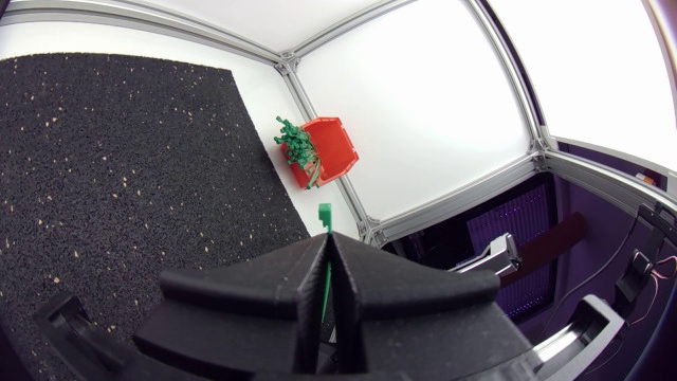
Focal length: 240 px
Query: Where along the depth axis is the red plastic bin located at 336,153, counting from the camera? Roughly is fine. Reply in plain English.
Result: Relative to the camera, the red plastic bin located at 336,153 sits at a depth of 29 inches.
